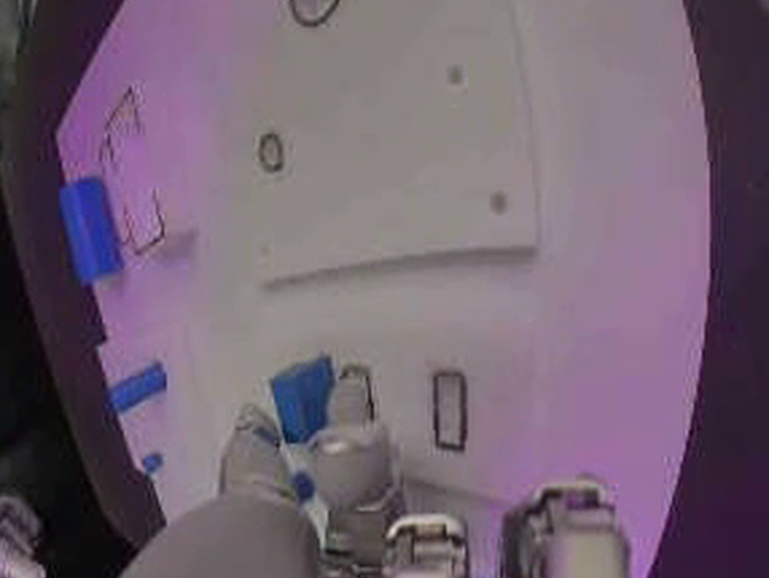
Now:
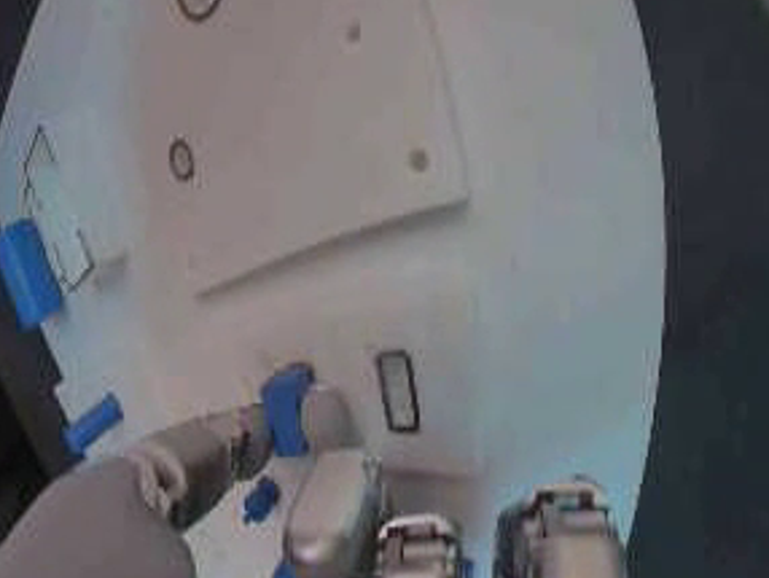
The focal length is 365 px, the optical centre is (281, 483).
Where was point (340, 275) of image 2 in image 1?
[409, 292]
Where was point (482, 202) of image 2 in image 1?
[550, 253]
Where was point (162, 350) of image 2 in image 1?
[219, 330]
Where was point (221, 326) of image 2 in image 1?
[284, 318]
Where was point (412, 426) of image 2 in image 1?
[458, 445]
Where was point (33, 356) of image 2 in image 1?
[81, 312]
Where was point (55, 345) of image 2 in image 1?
[105, 305]
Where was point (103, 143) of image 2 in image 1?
[191, 119]
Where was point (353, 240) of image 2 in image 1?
[426, 263]
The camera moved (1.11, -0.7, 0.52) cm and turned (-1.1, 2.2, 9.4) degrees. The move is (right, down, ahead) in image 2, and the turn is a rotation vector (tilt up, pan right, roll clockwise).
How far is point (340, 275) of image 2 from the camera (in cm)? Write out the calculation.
Match in image 1: (409, 292)
Lens distortion: too large to triangulate
Depth: about 10.9 cm
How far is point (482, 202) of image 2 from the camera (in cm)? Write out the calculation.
Match in image 1: (550, 253)
Lens distortion: too large to triangulate
Depth: about 7.5 cm
